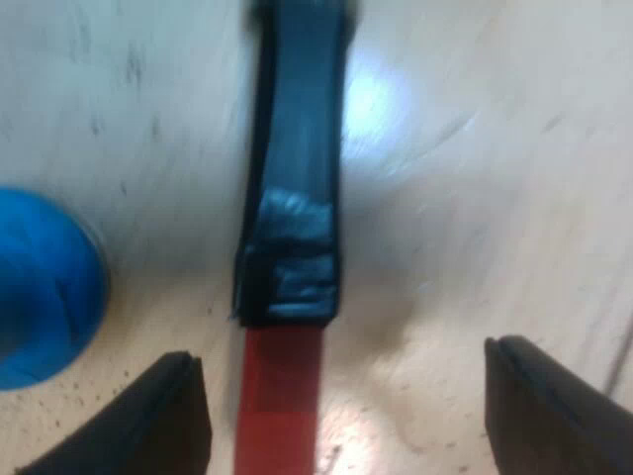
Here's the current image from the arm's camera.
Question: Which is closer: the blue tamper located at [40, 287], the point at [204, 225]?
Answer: the blue tamper located at [40, 287]

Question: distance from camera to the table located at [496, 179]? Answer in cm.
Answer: ~17.0 centimetres

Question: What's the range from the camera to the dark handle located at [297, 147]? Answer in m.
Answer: ~0.136 metres

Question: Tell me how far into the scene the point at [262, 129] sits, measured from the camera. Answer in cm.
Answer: ~13.6 centimetres

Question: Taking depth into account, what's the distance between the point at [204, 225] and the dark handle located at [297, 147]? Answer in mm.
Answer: ~42 millimetres

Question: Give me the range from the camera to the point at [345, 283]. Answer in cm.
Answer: ~17.1 centimetres

